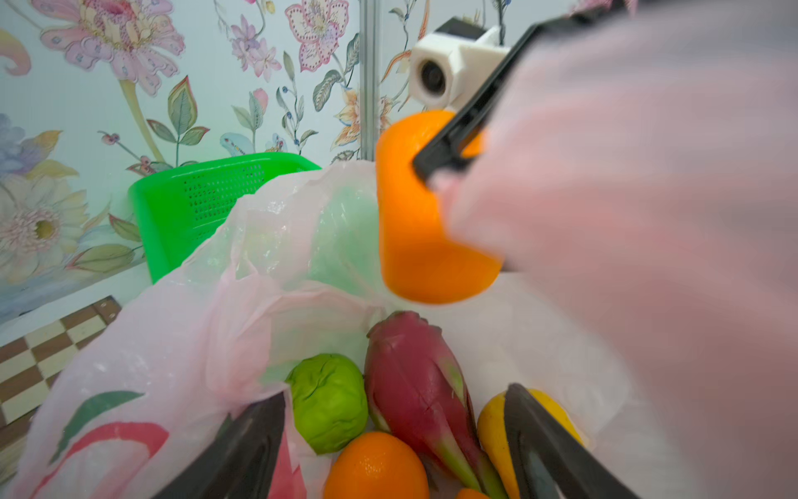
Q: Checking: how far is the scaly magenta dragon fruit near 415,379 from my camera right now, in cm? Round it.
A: About 21cm.
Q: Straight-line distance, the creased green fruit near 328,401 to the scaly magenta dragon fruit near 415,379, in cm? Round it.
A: Roughly 7cm in a straight line.
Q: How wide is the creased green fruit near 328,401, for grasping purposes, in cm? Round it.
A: I'd estimate 5cm.
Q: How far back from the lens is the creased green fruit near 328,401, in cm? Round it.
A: The creased green fruit near 328,401 sits about 21cm away.
